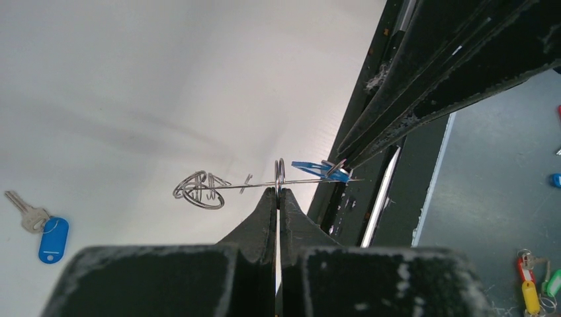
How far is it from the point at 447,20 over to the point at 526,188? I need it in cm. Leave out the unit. 50.8
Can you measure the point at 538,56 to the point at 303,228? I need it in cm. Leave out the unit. 7.4
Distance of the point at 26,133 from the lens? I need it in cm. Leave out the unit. 30.5
